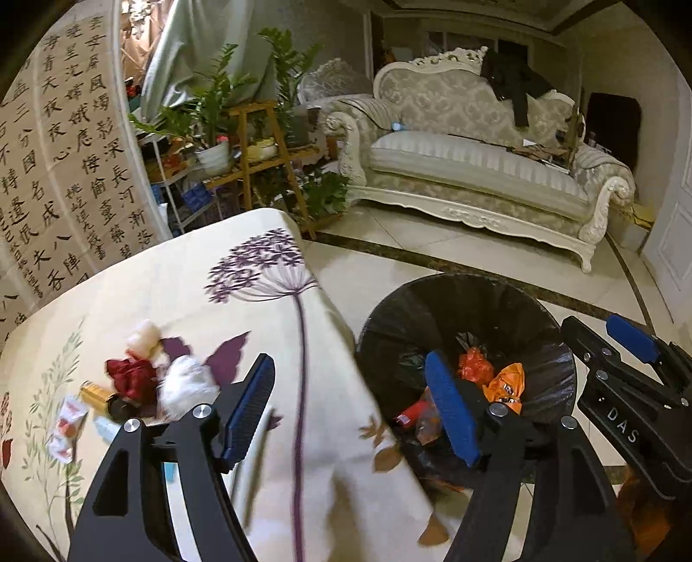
Between the point at <559, 415> and the point at <305, 77>, the lens is nearest to the point at <559, 415>.
Seen from the camera, the point at <379, 217> lies at a depth of 60.9 in.
Along the optical axis, the point at <190, 149> is offset behind the point at <141, 217> by 11.6 in.
Checking the point at <551, 404> against the point at <475, 179>, the farther from the camera turns out to be the point at <475, 179>.
The 3D distance between the point at <475, 179> and the point at <559, 415> comes to 48.6 in.
The vector from the point at <551, 404> to the point at <190, 149> has a length of 62.3 in.
